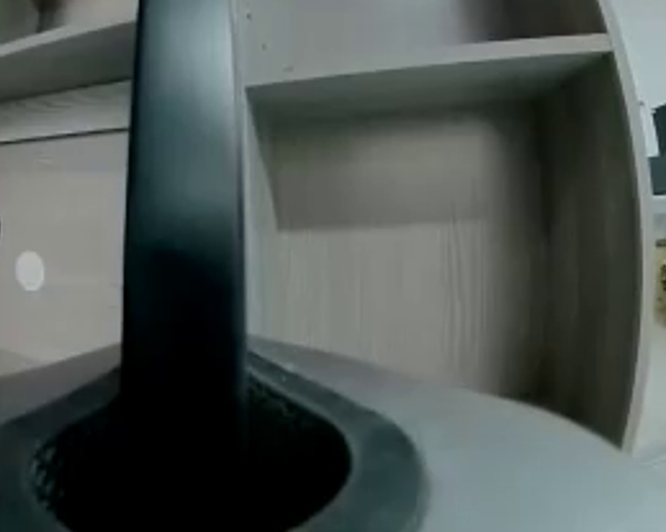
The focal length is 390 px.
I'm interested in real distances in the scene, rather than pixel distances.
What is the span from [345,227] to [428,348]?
0.450 feet

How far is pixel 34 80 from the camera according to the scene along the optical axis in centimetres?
29.1

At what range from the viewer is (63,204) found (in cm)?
37.1

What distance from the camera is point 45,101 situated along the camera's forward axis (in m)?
0.336

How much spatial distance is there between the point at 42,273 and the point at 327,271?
0.332 metres

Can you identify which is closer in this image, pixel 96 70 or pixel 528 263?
pixel 96 70

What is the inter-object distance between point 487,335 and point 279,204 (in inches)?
9.11

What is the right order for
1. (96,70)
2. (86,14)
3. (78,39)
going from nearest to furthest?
(78,39), (96,70), (86,14)

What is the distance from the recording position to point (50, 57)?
246 millimetres

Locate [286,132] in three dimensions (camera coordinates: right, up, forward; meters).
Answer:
(-0.040, 0.125, 0.356)

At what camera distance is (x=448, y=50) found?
227 mm

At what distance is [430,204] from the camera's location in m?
0.371

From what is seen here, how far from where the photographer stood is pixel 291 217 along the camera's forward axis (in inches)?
14.62

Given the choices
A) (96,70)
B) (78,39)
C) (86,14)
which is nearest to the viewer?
(78,39)

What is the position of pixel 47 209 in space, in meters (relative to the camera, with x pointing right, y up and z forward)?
(-0.328, 0.049, 0.372)

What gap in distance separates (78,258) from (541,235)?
476 millimetres

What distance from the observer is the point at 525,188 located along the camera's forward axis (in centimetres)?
36.9

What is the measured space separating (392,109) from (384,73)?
10.0cm

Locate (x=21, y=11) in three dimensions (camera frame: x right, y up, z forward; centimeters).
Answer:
(-36.3, 29.3, 29.4)

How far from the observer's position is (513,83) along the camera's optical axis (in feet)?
0.933

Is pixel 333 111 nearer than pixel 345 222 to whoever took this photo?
Yes

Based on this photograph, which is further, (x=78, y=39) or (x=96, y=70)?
(x=96, y=70)

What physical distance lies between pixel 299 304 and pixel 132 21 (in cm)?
29.1
